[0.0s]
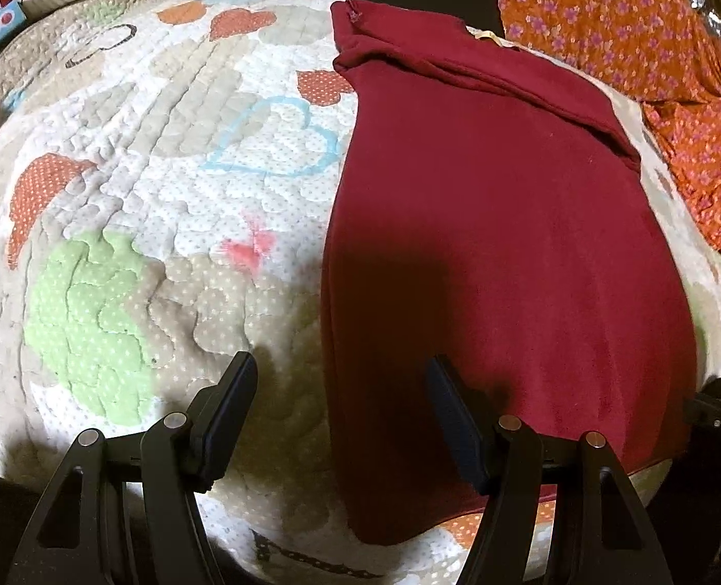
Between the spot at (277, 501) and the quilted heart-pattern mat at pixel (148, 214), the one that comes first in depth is the spot at (277, 501).
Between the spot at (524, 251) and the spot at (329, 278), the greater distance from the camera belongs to the spot at (524, 251).
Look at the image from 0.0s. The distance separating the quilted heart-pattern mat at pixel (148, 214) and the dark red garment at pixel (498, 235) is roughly 0.20m.
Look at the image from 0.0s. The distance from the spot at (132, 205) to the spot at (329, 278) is 0.13m.
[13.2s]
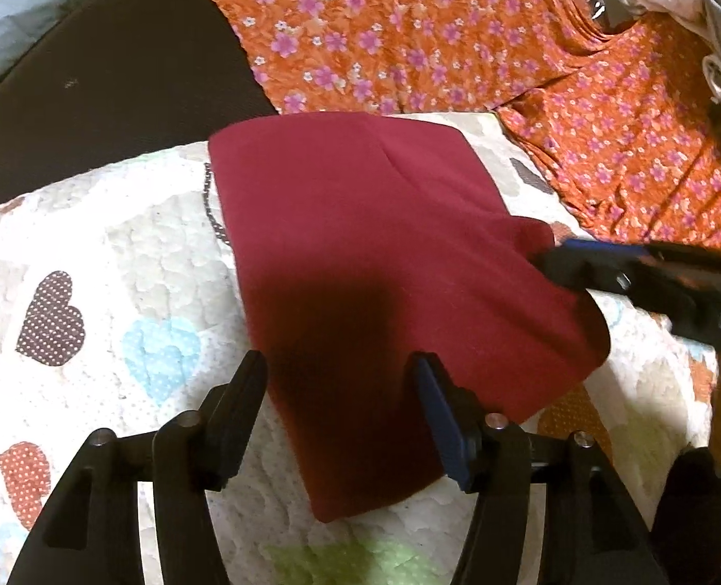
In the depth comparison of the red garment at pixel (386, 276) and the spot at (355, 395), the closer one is the spot at (355, 395).
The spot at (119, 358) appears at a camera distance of 0.15m.
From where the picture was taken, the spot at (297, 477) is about 0.13m away.
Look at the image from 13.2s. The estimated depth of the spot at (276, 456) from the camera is 0.14m.
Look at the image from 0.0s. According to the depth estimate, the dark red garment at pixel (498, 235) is 0.17m from the camera.
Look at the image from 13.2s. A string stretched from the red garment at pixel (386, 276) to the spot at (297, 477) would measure 0.11m.
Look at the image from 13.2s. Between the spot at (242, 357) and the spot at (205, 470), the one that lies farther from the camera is the spot at (242, 357).
